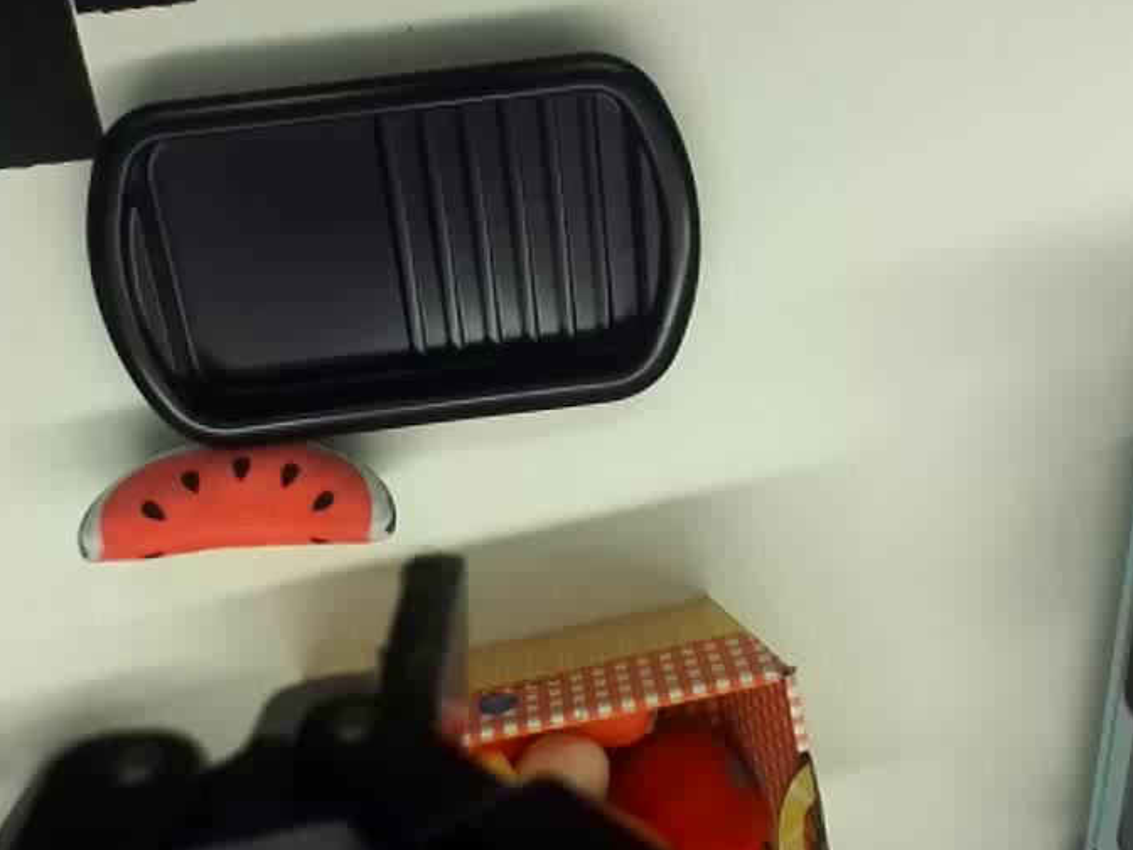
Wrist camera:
> For a close-range photo scan at the same distance, which of the black rectangular ridged pan @ [265, 252] or the red wedge-shaped watermelon toy would take more shots to cover completely?
the black rectangular ridged pan
> With only a small cloth at hand, which would be easier to cover completely, the red wedge-shaped watermelon toy or the black rectangular ridged pan @ [265, 252]?
the red wedge-shaped watermelon toy
> For the slowest grab of the red wedge-shaped watermelon toy, should the gripper parked at the right or left edge of the picture be used?
right
